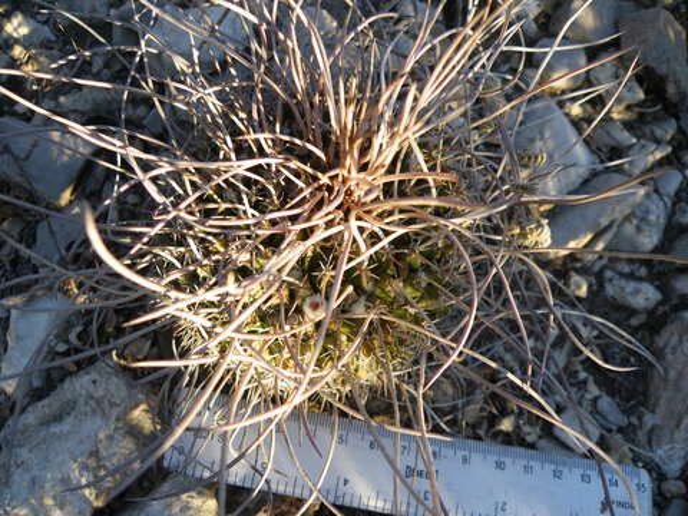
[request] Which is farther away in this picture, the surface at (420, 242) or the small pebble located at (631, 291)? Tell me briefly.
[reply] The small pebble located at (631, 291).
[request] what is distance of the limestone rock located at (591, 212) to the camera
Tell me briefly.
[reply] About 34.5 centimeters.
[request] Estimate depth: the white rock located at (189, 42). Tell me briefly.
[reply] 32.7 centimeters, roughly.
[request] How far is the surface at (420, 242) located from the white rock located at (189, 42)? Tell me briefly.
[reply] Best guess: 11.2 centimeters.
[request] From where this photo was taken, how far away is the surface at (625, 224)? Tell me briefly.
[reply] Estimated at 35.1 centimeters.
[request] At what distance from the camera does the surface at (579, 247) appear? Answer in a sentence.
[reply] I'd estimate 34.8 centimeters.
